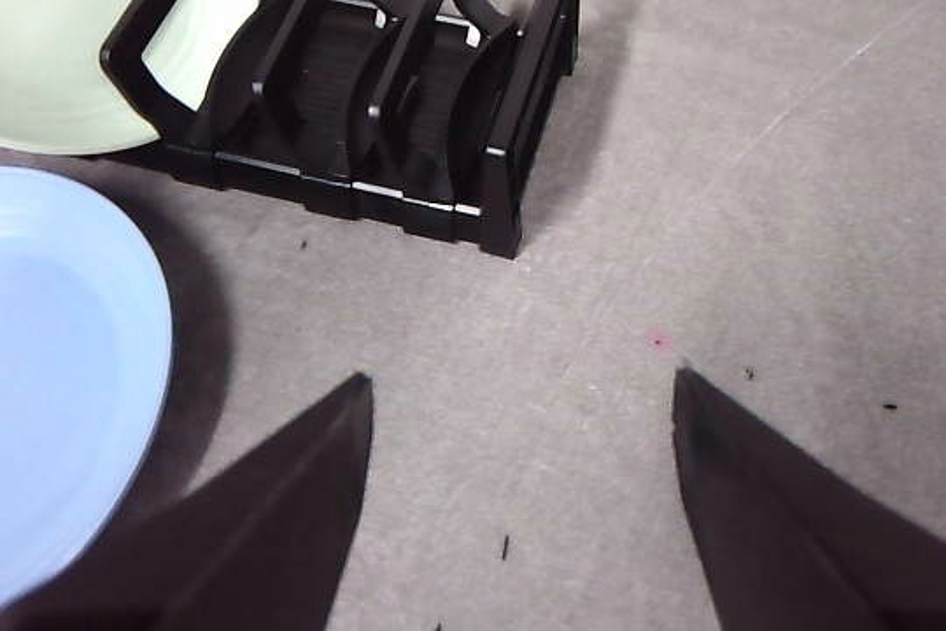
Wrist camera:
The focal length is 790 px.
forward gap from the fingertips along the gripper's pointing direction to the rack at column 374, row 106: 18.0 centimeters.
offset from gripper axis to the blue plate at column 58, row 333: Left: 18.6 centimeters, down: 9.1 centimeters.
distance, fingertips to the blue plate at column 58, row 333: 27.2 centimeters.
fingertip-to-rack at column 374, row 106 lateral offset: Left: 5.4 centimeters.
